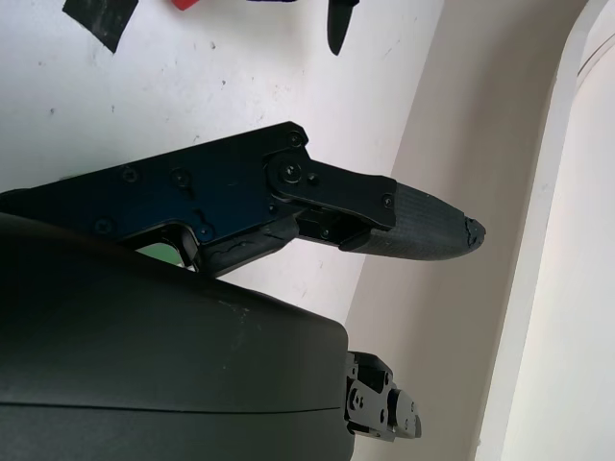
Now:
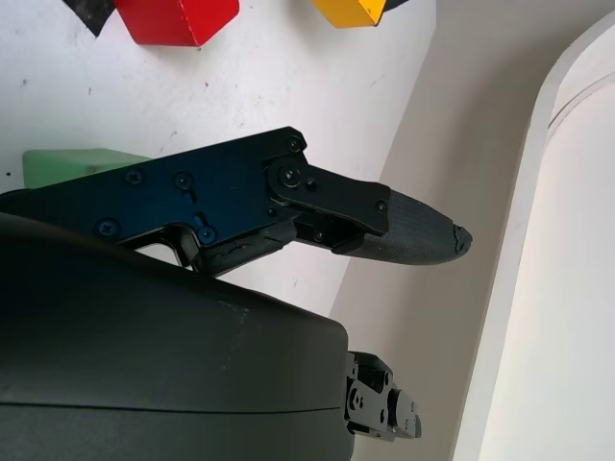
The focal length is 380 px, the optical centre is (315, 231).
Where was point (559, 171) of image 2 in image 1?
[587, 126]
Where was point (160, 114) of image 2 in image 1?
[182, 120]
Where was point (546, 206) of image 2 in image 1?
[573, 164]
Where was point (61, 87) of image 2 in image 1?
[86, 111]
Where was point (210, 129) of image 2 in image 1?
[231, 127]
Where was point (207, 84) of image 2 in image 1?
[224, 82]
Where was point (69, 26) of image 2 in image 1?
[87, 47]
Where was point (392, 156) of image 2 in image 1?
[410, 123]
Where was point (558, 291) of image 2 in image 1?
[587, 252]
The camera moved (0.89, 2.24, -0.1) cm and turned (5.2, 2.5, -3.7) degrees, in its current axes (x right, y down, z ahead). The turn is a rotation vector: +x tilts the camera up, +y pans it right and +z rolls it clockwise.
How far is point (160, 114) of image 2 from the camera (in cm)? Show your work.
Match in image 1: (182, 120)
Lens distortion: small
Without the rotation = (182, 120) rotated by (-5.2, -2.5, 3.7) degrees = (173, 146)
Parallax in y = 146 - 114 = 32 px
Pixels from centre = 146 - 231 = -85 px
Depth = (focal length * move down - pixels from centre * move ahead) / parallax = (380 * 2.24 - (-85) * (-0.1)) / 32 = (851.2 - 8.5) / 32 = 842.7 / 32 = 26.3 cm
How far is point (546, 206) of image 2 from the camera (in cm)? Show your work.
Match in image 1: (573, 164)
Lens distortion: small
Without the rotation = (573, 164) rotated by (-5.2, -2.5, 3.7) degrees = (550, 216)
Parallax in y = 216 - 206 = 10 px
Pixels from centre = 216 - 231 = -15 px
Depth = (focal length * move down - pixels from centre * move ahead) / parallax = (380 * 2.24 - (-15) * (-0.1)) / 10 = (851.2 - 1.5) / 10 = 849.7 / 10 = 85.0 cm
